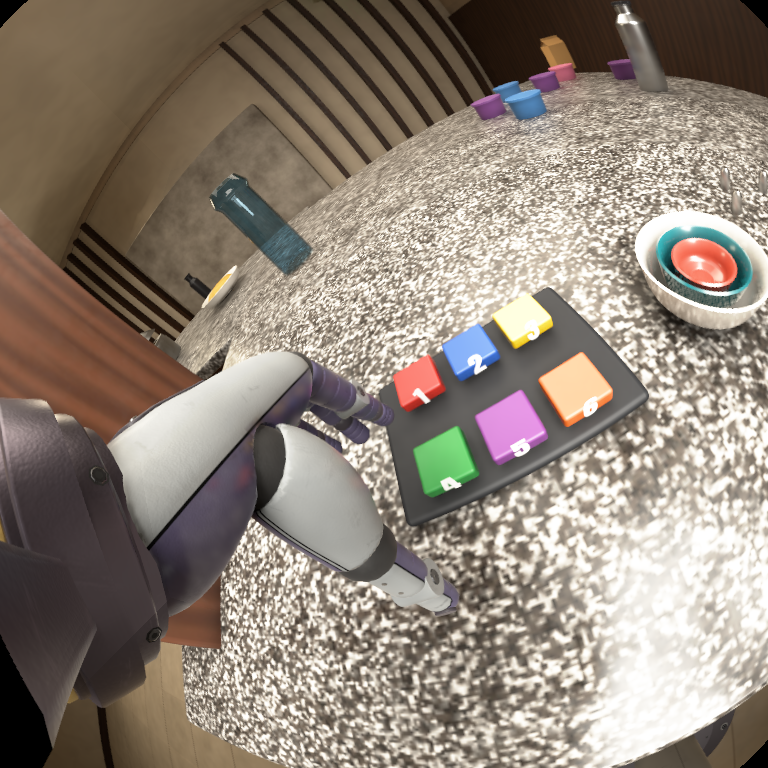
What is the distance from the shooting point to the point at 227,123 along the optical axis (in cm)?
248.3

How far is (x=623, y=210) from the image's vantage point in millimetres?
278

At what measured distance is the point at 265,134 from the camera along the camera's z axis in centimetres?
260.7

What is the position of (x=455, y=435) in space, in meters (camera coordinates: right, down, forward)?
(0.056, 0.040, 0.240)

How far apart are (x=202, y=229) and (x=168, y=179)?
89.1 cm

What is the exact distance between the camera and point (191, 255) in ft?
11.210

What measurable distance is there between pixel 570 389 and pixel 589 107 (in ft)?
2.995

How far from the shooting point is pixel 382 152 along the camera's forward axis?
10.293 ft

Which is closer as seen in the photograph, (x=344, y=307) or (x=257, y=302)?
(x=344, y=307)

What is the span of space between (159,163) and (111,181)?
815mm

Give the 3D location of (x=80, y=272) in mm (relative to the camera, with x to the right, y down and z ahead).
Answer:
(-4762, -1750, 3088)

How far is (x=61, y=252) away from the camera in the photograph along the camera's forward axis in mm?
2653

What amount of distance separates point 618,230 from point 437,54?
4.098m

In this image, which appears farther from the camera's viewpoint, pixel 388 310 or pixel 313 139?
pixel 313 139

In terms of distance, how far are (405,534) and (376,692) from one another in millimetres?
147

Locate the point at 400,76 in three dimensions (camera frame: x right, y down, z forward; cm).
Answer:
(18.7, -349.3, 237.0)

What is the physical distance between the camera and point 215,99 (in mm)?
2215

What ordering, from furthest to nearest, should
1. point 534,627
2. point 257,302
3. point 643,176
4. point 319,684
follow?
point 257,302, point 643,176, point 319,684, point 534,627

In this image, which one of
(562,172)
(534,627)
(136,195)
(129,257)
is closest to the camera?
(534,627)

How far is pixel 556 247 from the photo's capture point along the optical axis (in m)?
0.317

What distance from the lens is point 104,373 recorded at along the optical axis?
335 mm

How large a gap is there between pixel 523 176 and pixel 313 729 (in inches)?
32.43
